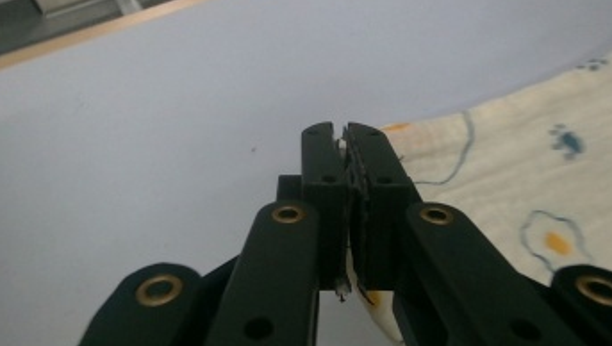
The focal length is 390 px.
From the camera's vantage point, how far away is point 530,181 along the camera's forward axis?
0.17 m

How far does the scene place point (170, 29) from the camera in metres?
0.24

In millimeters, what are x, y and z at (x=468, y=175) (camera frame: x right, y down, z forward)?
(73, 1, 171)

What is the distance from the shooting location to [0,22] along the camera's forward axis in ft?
4.06

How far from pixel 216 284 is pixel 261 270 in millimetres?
12

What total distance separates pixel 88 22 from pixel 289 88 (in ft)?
4.46

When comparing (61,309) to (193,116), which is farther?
(193,116)

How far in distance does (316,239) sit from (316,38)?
0.19 metres

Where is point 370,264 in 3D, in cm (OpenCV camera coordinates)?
(1.4, 2.0, 8.6)

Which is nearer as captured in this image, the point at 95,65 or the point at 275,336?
the point at 275,336

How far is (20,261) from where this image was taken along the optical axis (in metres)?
0.16

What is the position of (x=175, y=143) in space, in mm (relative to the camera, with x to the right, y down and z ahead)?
(-65, -15, 195)

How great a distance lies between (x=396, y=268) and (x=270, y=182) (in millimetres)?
105

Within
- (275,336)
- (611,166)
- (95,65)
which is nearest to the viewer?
(275,336)

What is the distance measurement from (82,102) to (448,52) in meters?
0.21

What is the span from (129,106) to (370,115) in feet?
0.42

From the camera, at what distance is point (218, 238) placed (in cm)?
16.8

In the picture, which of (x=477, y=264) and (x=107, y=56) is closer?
(x=477, y=264)

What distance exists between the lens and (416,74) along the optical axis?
0.22 meters

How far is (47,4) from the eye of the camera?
4.365 feet

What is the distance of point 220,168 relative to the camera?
0.613 feet

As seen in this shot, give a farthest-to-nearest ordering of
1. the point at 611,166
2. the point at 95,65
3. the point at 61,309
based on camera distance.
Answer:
the point at 95,65 > the point at 611,166 > the point at 61,309

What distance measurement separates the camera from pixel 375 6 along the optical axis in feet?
0.83
